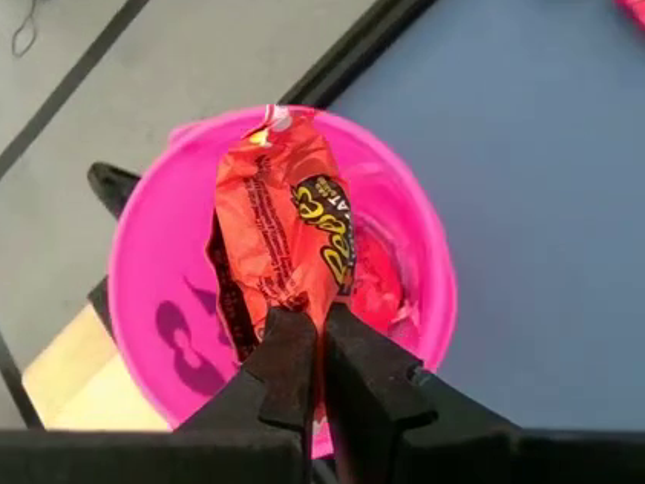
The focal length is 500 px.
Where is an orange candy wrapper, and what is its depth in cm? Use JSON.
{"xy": [281, 247], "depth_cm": 11.0}
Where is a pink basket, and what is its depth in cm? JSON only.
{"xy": [175, 345], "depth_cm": 25.3}
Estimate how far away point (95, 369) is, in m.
0.38
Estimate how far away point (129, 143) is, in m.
1.45
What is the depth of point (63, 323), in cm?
146.9
